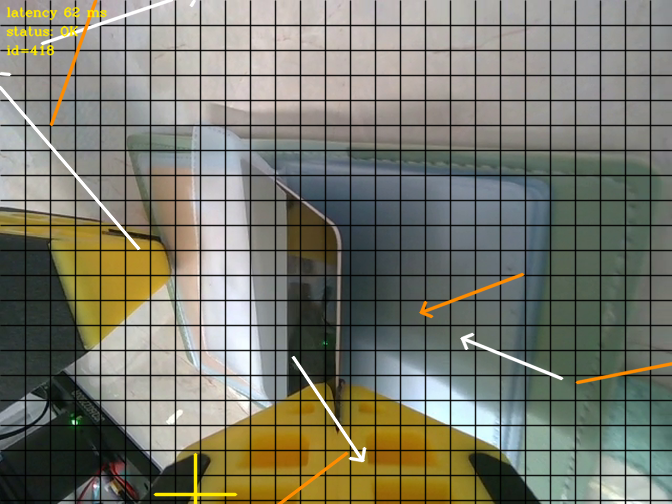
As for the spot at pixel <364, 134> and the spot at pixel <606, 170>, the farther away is the spot at pixel <364, 134>.
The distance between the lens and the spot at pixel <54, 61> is 16.8 cm.
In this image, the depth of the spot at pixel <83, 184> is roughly 19.8 cm.
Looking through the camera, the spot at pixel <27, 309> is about 11.7 cm away.
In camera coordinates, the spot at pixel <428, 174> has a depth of 8.8 cm.
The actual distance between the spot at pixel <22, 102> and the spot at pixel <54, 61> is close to 5.3 cm.
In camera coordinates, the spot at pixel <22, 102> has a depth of 20.3 cm.
